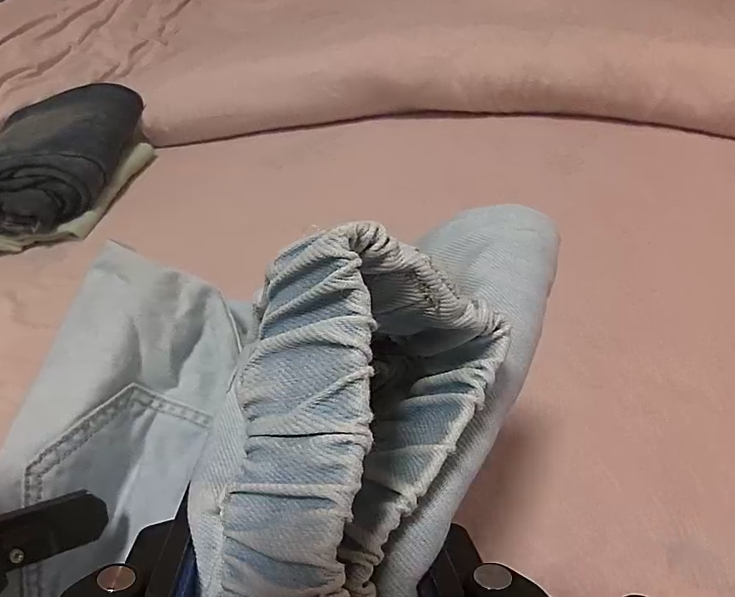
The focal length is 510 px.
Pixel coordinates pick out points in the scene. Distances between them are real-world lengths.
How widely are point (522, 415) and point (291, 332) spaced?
168mm

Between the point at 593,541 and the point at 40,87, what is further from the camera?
the point at 40,87

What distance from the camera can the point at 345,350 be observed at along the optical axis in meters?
0.083

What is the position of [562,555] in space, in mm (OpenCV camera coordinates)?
(78, 95, 169)

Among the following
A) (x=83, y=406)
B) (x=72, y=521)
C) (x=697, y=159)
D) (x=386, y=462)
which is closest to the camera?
(x=386, y=462)

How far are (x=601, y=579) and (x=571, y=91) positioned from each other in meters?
0.403

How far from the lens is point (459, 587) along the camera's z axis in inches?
3.08

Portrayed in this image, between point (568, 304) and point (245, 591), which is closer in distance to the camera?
point (245, 591)

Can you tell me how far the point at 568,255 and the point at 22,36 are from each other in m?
0.944

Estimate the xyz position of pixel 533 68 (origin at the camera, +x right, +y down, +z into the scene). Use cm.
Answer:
(15.9, -21.4, 42.5)

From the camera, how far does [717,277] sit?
0.259 m

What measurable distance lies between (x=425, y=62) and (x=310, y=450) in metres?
0.459

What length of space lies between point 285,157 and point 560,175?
0.255 metres

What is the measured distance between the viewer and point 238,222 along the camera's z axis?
0.405 metres

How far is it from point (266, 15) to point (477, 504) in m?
0.875

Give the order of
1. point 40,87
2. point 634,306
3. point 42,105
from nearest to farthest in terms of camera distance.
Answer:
point 634,306 < point 42,105 < point 40,87

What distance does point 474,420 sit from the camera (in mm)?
102

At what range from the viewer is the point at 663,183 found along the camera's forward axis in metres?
0.338

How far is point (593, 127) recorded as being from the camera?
41.5 centimetres

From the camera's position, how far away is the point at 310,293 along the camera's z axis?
0.087 m

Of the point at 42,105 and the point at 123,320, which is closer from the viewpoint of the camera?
the point at 123,320

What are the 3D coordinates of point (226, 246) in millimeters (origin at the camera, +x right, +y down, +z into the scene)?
(-107, -41, 381)

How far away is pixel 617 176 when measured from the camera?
1.162ft
